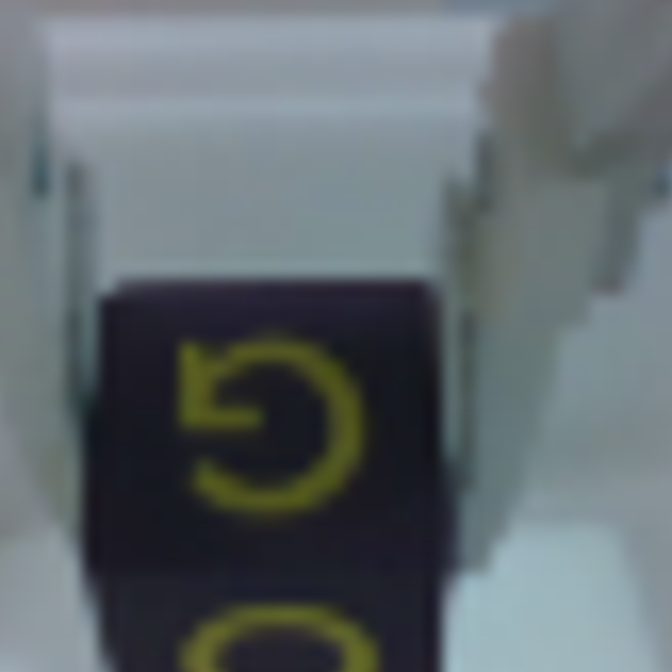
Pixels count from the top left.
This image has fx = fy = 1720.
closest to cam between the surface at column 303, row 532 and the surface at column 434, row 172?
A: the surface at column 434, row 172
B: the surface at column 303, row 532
B
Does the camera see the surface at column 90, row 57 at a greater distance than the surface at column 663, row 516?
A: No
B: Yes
A
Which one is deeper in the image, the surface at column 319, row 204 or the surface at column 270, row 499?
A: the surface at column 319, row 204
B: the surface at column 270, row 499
A
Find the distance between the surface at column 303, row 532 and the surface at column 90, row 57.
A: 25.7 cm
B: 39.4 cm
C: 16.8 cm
C
